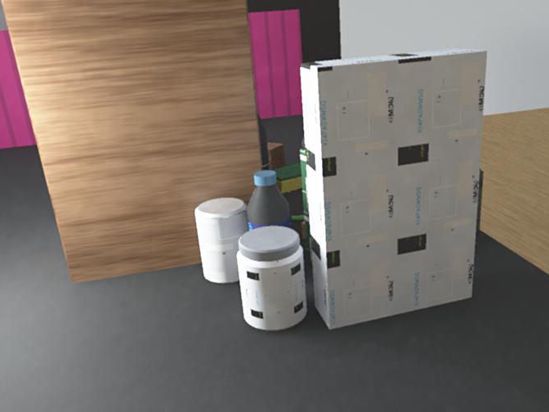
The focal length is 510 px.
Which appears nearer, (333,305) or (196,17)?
(333,305)

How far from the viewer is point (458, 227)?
62.1 centimetres

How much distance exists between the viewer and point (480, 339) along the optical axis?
1.903 ft

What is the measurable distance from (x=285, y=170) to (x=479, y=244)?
478 millimetres

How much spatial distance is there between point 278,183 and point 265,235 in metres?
0.479

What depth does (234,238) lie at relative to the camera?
728 millimetres

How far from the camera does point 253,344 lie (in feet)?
2.003

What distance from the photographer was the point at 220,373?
0.566 meters

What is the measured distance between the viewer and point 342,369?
1.815ft

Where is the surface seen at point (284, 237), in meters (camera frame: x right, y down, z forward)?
(0.012, 0.038, 0.621)

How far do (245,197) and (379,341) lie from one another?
0.317m

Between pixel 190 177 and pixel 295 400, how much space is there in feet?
1.248

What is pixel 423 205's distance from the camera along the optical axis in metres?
0.599

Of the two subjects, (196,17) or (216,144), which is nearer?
(196,17)

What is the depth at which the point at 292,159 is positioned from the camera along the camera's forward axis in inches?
53.15

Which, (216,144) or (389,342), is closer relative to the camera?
(389,342)

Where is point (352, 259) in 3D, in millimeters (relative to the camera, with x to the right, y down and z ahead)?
(91, 63, 599)
